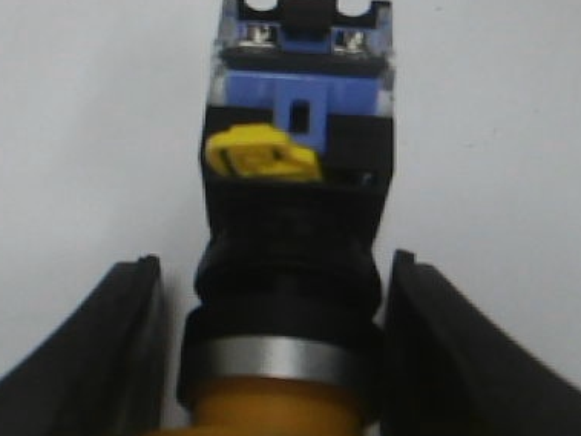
Looking through the camera, the point at column 399, row 307 is about 11.0 cm away.
Taking the point at column 272, row 92 as the reference, the point at column 45, row 28 is farther away by 4.3 cm.
In this image, the depth of the point at column 59, row 429 is roughly 7.2 cm.
From where the picture was taken, the point at column 242, row 95 is about 11.3 cm away.
In this image, the depth of the point at column 144, row 82 is roughly 15.1 cm.
From the look of it, the point at column 97, row 198 is 14.0 cm from the camera.
